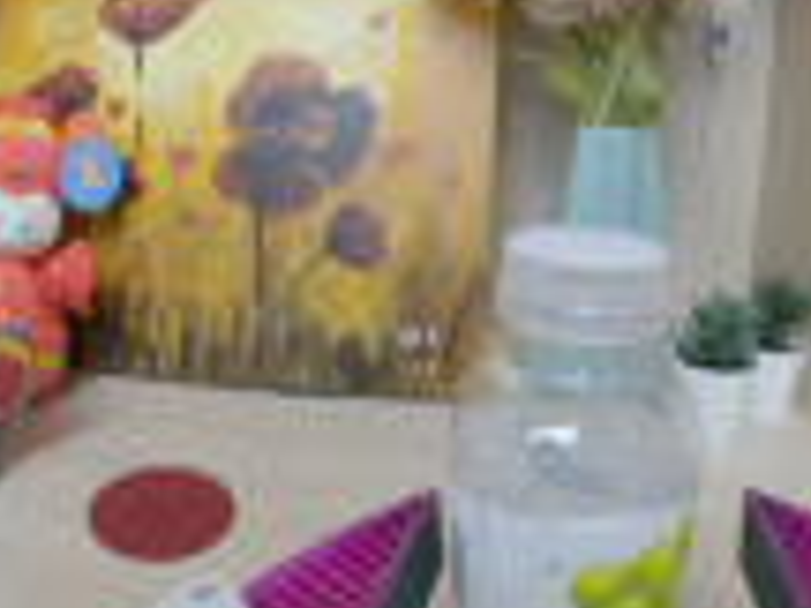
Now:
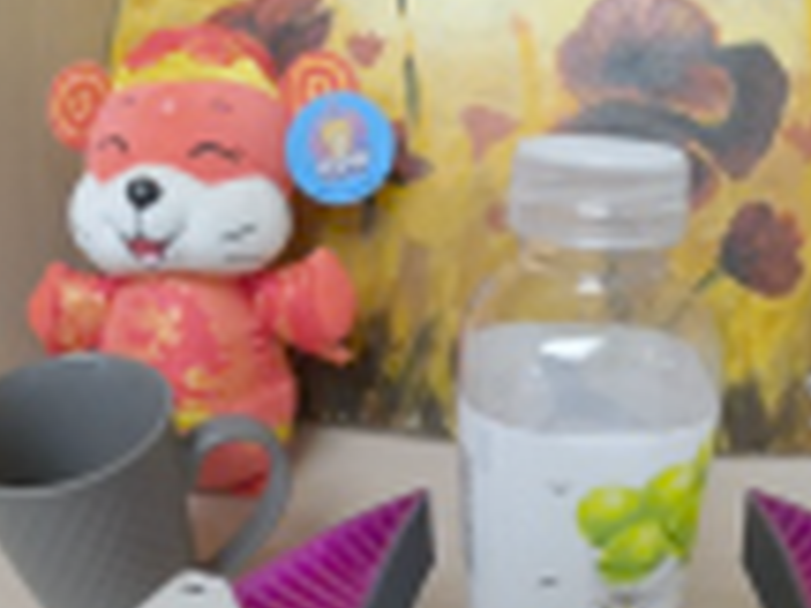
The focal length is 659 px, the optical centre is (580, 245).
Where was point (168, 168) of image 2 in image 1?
out of view
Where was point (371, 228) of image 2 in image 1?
[116, 231]
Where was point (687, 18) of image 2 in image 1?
[308, 74]
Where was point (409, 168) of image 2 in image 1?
[136, 189]
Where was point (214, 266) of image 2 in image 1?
[15, 248]
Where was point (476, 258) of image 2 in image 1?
[173, 248]
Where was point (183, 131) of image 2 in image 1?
[3, 164]
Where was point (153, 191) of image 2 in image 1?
out of view
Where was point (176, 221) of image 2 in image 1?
out of view
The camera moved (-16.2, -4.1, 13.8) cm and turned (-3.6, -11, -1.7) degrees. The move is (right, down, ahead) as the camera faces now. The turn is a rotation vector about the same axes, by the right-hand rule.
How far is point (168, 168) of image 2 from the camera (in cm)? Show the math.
Match in image 1: out of view, so can't triangulate
Depth ≈ 23.4 cm
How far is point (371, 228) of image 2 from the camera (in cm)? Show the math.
Match in image 1: (116, 231)
Lens distortion: too large to triangulate
Depth ≈ 33.1 cm
